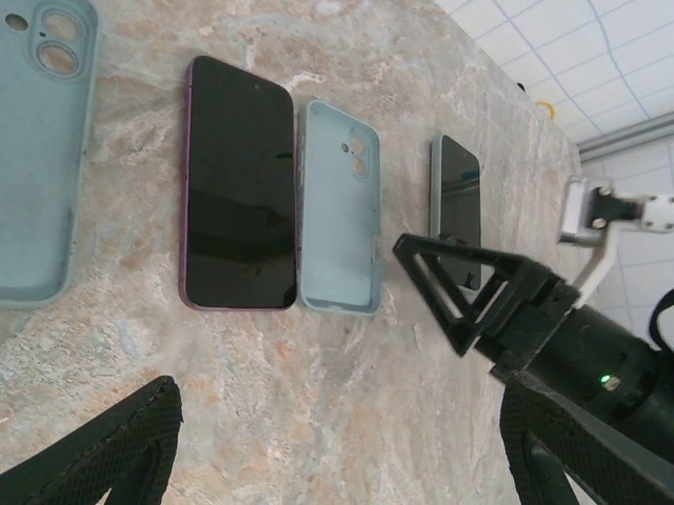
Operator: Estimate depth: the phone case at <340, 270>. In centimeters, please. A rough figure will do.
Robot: About 29 cm from the camera.
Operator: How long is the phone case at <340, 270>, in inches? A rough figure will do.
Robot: around 6 in
